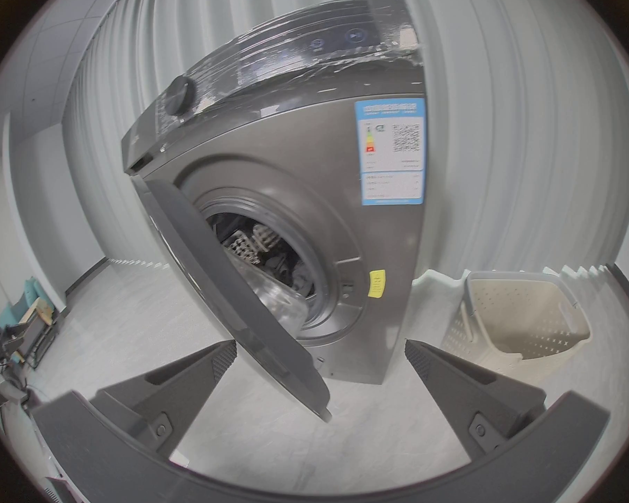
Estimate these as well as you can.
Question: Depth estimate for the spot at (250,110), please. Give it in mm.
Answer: 168 mm

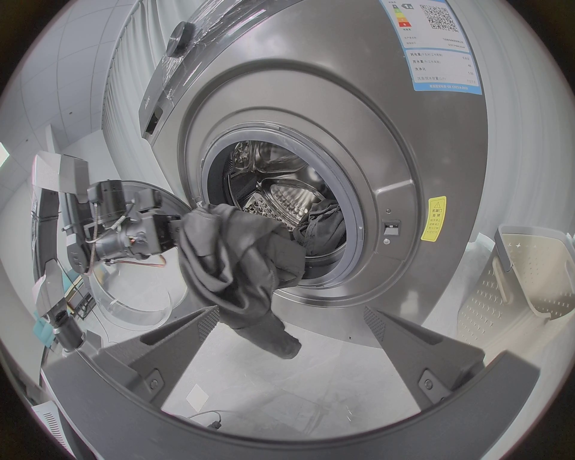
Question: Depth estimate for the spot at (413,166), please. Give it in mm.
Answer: 112 mm

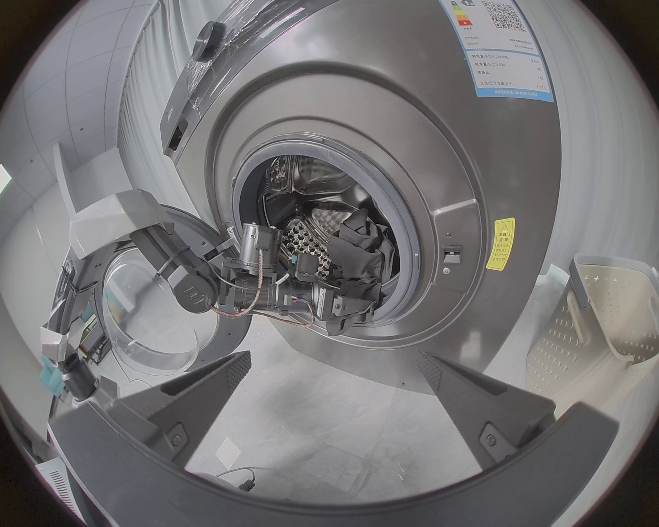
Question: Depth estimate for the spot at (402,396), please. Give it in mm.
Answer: 414 mm

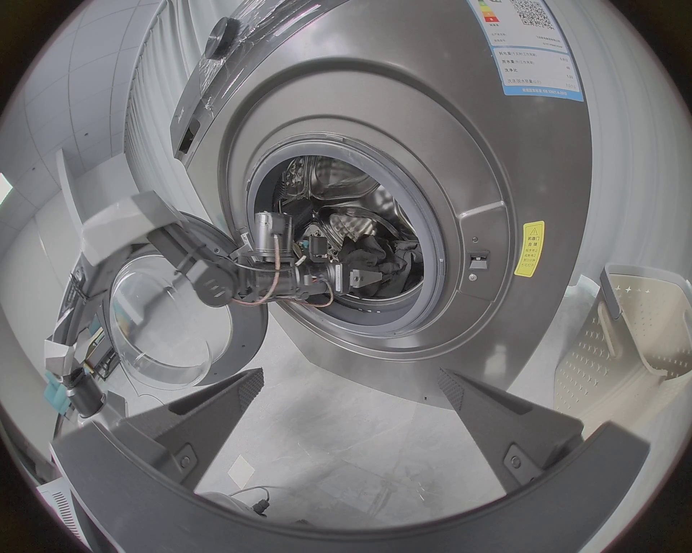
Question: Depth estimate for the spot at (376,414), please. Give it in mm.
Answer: 456 mm

